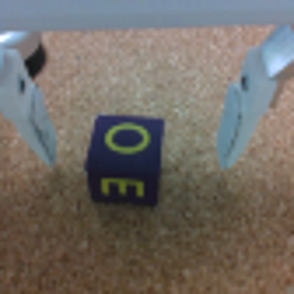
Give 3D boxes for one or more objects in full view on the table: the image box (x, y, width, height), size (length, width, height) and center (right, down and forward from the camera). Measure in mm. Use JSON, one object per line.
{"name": "purple letter cube", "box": [84, 116, 80, 90], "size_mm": [36, 34, 35], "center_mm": [-10, 9, 195]}

